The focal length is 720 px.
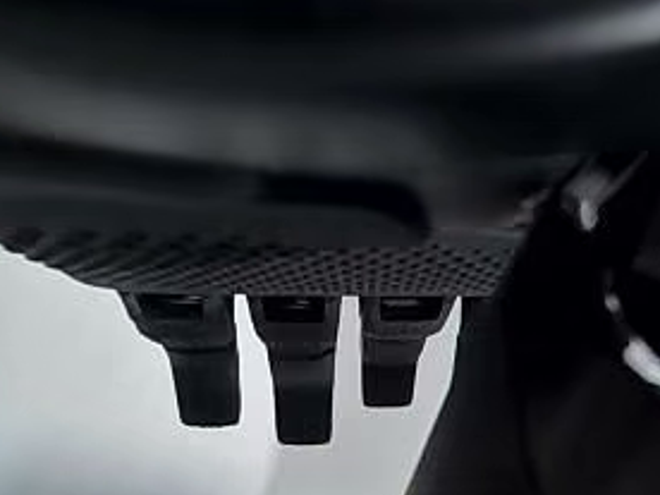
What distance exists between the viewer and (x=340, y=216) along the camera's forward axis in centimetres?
6.7

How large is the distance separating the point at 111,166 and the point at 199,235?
0.012 m

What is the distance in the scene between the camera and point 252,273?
0.266 feet

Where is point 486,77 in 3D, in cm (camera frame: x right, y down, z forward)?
(1.1, -1.2, 5.4)

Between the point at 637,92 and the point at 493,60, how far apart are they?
1.1cm

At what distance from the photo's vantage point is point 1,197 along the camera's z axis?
0.066 meters

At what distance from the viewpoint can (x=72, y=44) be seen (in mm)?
53

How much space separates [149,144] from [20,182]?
0.040 feet

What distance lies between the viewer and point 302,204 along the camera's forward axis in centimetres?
6.5

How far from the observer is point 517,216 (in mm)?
67

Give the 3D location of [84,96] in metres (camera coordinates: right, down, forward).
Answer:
(-0.017, -0.010, 0.056)

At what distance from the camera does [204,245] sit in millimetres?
74

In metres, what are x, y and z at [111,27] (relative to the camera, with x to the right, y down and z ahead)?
(-0.014, -0.014, 0.052)

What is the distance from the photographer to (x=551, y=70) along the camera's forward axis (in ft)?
0.176

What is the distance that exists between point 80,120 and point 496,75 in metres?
0.031

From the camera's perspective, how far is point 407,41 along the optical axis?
0.053 meters
